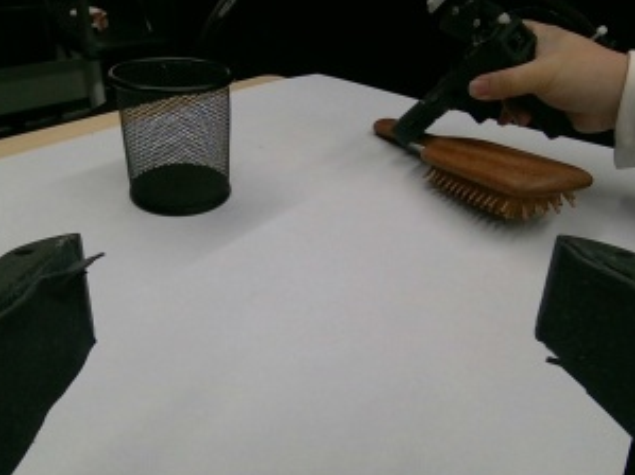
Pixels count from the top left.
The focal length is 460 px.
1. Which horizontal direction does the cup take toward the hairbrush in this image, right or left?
Right
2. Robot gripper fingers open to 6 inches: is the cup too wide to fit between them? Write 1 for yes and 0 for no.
0
